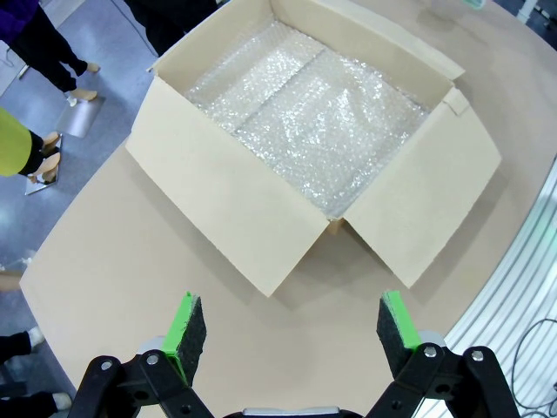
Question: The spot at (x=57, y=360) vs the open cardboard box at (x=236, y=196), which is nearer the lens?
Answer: The open cardboard box at (x=236, y=196)

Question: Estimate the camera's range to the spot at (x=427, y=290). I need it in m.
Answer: 0.393 m

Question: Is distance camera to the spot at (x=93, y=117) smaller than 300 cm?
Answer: Yes

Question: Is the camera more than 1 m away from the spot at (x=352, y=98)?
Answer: No

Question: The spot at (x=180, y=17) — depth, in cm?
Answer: 97.9 cm

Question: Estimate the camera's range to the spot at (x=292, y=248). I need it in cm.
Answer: 35.5 cm

